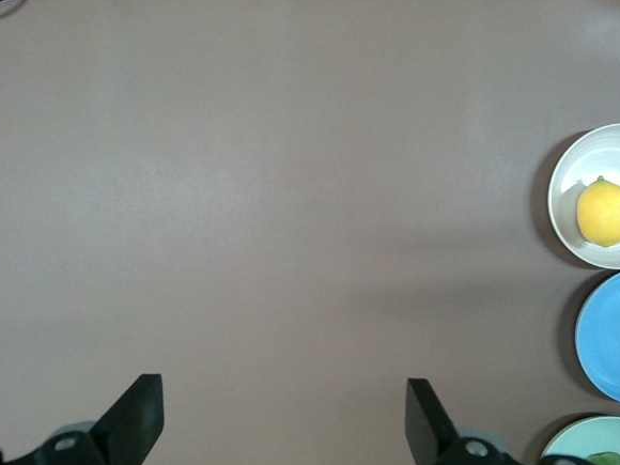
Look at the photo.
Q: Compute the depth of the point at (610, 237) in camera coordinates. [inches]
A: About 21.0 in from the camera.
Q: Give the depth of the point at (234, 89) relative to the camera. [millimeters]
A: The point at (234, 89) sits about 578 mm away.
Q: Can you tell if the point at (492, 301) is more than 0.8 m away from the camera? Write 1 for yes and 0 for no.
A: 0
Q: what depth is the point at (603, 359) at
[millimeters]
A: Roughly 583 mm from the viewpoint.
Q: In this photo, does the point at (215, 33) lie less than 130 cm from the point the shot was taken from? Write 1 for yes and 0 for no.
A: 1
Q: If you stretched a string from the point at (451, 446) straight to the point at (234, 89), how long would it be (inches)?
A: Close to 21.8 in.
